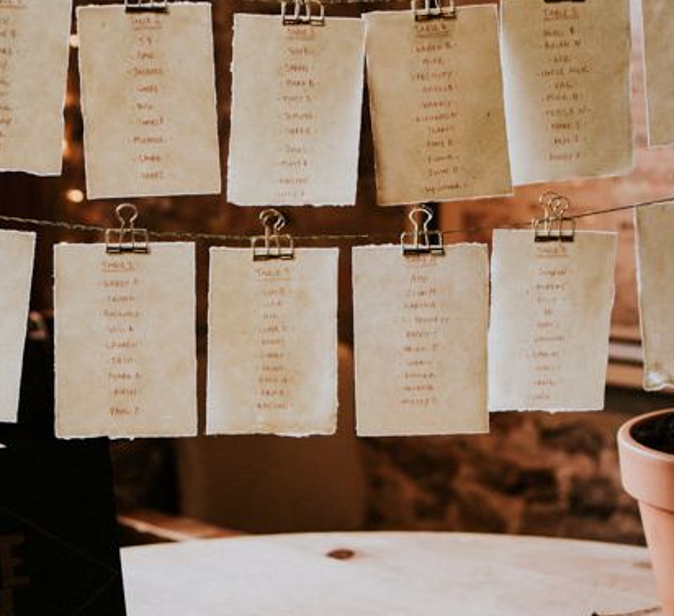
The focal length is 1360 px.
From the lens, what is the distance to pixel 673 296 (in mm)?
1382

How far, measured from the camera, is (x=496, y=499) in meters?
3.60

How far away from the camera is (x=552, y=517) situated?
11.4 ft

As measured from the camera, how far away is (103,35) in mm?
1317

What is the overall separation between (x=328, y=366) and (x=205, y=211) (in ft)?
6.64

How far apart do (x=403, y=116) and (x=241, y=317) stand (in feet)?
0.85

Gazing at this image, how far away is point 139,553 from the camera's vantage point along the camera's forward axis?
1.64m

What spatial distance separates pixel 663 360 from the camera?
4.54ft

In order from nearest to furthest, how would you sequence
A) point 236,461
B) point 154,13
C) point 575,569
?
1. point 154,13
2. point 575,569
3. point 236,461

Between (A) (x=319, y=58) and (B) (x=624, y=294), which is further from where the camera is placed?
(B) (x=624, y=294)

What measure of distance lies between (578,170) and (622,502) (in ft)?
6.92

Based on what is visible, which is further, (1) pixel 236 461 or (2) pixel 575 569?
(1) pixel 236 461

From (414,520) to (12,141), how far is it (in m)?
2.63

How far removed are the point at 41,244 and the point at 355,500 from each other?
968 mm

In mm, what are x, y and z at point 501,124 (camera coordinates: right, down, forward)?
(166, -185, 1369)

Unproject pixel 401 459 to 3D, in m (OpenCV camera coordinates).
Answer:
(0.18, 0.42, 3.77)

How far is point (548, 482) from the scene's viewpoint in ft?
11.5

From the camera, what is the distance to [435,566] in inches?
62.6

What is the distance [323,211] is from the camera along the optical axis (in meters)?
3.56

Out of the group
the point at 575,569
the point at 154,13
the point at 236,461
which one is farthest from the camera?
the point at 236,461

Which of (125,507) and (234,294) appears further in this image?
(125,507)

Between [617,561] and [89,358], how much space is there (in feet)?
2.25

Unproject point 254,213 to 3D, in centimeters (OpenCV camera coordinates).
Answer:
(-21, -24, 343)
